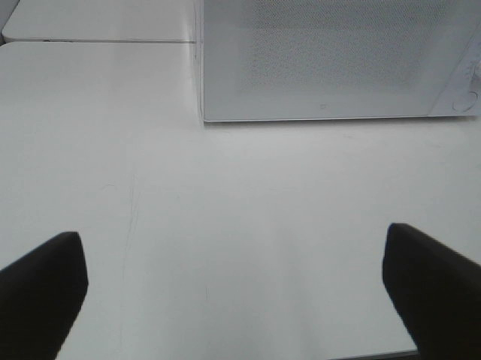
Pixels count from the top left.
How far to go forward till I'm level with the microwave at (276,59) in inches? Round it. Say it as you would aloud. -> Fifteen inches
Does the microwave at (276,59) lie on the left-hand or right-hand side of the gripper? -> Right
